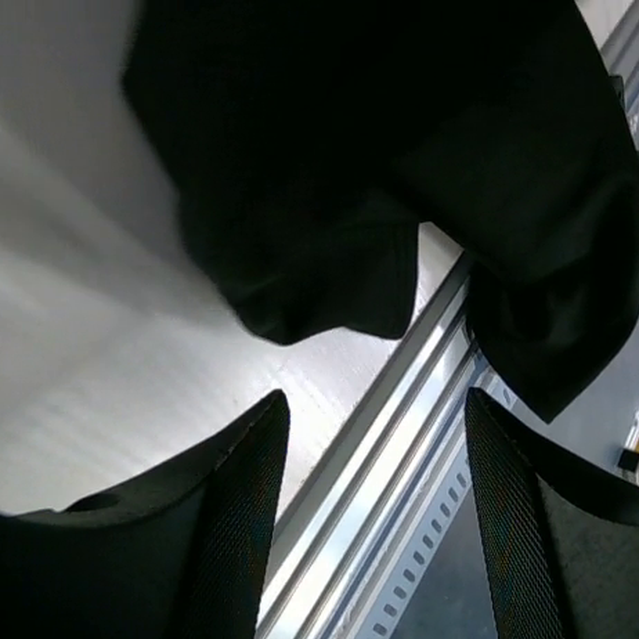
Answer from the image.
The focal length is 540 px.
Q1. The black cloth at (x=316, y=127): still ahead of the fingertips after they advance 2 in in the direction they face?
A1. yes

